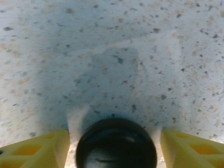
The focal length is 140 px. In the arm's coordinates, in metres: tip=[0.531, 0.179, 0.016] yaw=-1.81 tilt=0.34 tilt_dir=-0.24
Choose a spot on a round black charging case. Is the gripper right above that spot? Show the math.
Round black charging case: at (116, 143)
Spot straight below the gripper: (114, 136)
Error right in the image ≈ 0.001 m
Error up in the image ≈ 0.005 m, ignoring height (the point only appears below the landing spot because of the viewpoint)
Image right, in the arm's axes = (cos(yaw), sin(yaw)) = (cos(-1.81), sin(-1.81)) = (-0.237, -0.972)
Image up, in the arm's axes = (-sin(yaw), cos(yaw)) = (0.972, -0.237)
Move = error right · image right + error up · image up = 0.001 · (-0.237, -0.972) + 0.005 · (0.972, -0.237) = (0.005, -0.002) m
Target = tip + move = (0.531, 0.179) + (0.005, -0.002) = (0.536, 0.177) m
Distance to move = √(0.005² + (-0.002)²) = 0.005 m
Lined up (within 0.02 m)? 0.005 < 0.02, so yes
